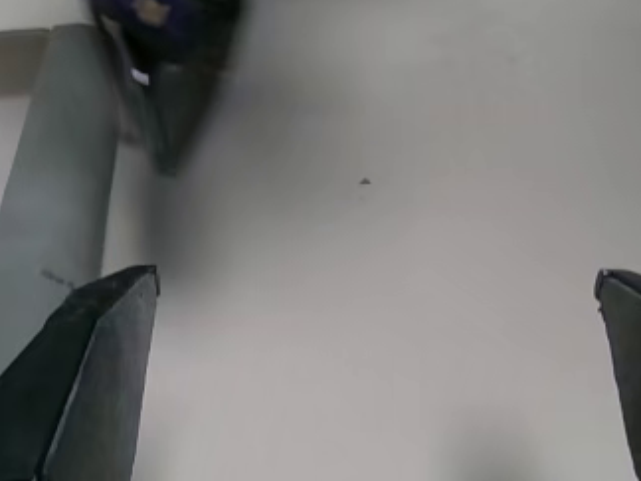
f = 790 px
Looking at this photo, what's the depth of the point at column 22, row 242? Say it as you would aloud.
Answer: Seven inches
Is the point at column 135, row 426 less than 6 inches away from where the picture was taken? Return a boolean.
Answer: True
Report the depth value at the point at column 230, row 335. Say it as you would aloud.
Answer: Seven inches
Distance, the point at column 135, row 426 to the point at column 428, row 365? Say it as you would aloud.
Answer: Three inches
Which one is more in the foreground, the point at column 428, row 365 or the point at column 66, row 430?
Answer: The point at column 66, row 430
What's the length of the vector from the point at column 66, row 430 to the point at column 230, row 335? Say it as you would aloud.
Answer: Four inches
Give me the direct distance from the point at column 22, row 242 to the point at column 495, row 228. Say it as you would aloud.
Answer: Five inches
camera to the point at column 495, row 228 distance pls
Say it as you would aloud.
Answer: Eight inches
